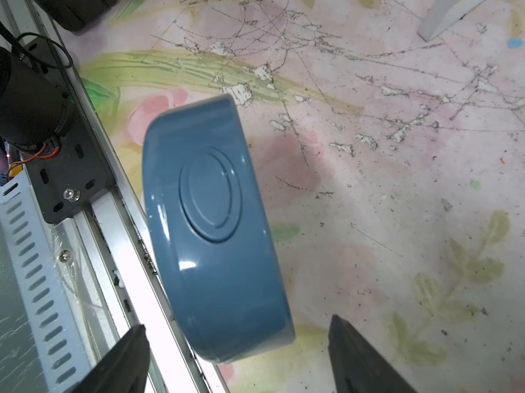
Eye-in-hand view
Q: Edge to edge, how wide is the loose blue clock at pixel (212, 221)? A rough figure will do.
A: 39mm.
